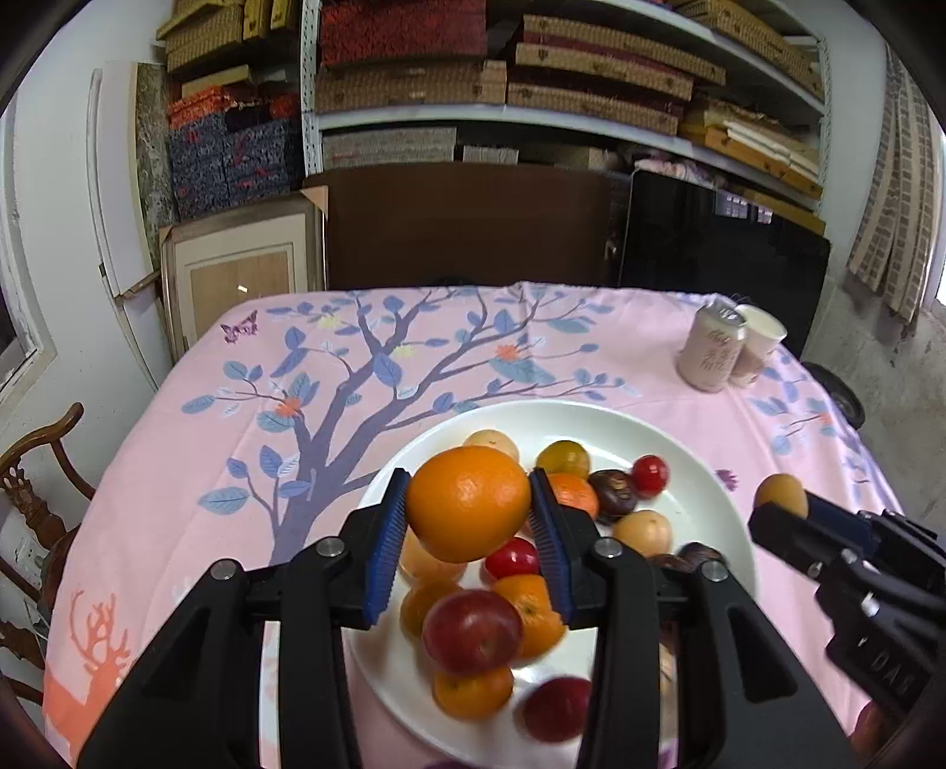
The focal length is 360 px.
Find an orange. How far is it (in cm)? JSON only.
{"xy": [467, 497], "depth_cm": 9.8}
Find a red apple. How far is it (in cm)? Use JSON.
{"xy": [471, 634], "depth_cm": 11.3}
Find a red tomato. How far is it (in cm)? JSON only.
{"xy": [648, 474], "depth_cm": 22.7}
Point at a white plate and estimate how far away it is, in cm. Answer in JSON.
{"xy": [697, 508], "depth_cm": 21.5}
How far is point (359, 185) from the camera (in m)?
0.87
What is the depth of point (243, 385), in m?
0.33
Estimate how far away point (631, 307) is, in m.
0.48
